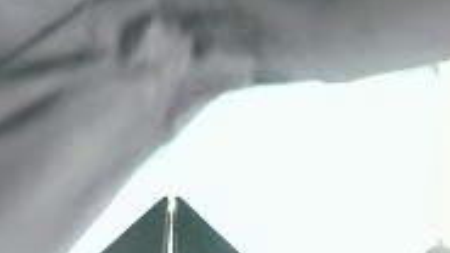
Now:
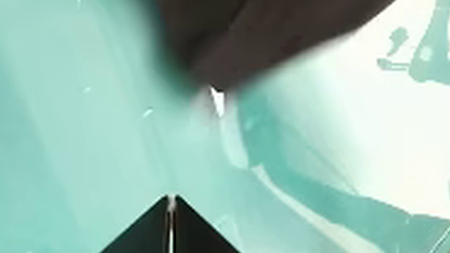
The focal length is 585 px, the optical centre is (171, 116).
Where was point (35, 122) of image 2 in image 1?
out of view
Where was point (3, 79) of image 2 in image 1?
out of view
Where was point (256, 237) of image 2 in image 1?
out of view
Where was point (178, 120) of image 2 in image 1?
out of view
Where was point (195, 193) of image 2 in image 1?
out of view
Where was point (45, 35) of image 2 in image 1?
out of view
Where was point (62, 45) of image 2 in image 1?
out of view
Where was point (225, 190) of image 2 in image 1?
out of view
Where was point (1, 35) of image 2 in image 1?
out of view
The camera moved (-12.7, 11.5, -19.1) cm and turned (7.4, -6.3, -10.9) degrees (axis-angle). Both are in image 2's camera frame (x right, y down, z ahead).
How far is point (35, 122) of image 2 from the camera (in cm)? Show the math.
Match in image 1: out of view, so can't triangulate
Depth ~ 38.3 cm
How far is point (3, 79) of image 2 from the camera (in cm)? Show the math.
Match in image 1: out of view, so can't triangulate
Depth ~ 36.9 cm
